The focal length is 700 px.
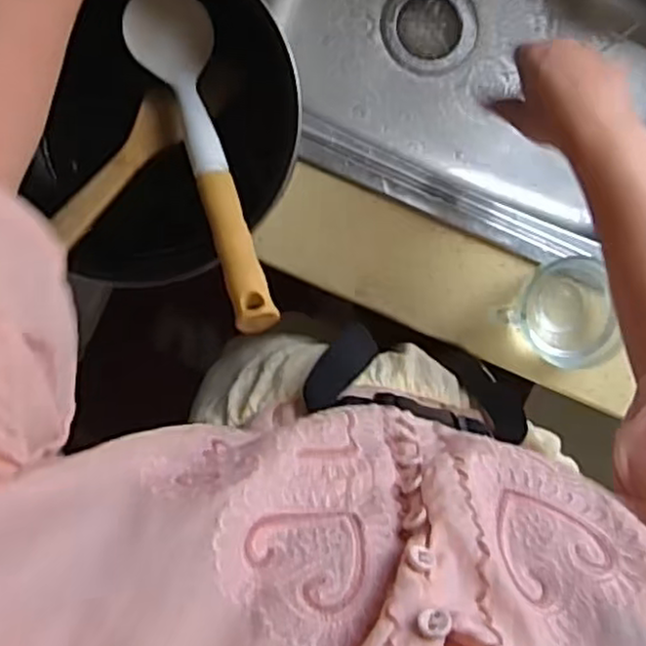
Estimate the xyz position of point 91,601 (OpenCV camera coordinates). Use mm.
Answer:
(-66, 81, 222)

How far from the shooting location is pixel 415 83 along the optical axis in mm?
780

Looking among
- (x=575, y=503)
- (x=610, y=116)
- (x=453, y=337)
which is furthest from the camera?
(x=453, y=337)

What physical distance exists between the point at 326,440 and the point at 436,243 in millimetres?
339

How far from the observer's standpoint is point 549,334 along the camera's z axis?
600 mm

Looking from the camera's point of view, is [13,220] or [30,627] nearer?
[30,627]

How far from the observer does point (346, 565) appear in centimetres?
25.7

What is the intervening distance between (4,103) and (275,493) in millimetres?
215

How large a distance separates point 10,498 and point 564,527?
0.202 metres

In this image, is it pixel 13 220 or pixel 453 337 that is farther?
pixel 453 337

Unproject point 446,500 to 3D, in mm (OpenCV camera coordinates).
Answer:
(49, 67, 271)

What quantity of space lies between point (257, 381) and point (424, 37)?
46.0cm

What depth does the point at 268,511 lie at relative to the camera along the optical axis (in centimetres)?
27.3

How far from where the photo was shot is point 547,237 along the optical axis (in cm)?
62.2

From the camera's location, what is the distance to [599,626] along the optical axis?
0.816ft

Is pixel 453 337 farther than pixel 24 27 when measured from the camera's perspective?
Yes

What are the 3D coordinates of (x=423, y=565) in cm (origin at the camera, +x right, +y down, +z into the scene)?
(3.6, 8.3, 24.5)

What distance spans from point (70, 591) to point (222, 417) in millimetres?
312

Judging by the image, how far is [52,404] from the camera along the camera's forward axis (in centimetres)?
33.9

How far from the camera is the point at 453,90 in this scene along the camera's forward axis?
2.552ft

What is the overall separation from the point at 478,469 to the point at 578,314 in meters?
0.357

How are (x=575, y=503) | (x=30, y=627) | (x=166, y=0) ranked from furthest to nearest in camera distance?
(x=166, y=0)
(x=575, y=503)
(x=30, y=627)

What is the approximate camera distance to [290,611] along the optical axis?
238 millimetres
